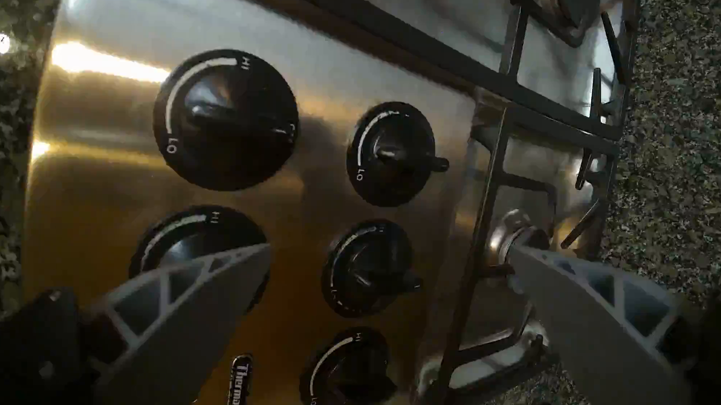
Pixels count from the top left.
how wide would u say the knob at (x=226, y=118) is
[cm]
6.8 centimeters

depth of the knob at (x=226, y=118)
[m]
0.143 meters

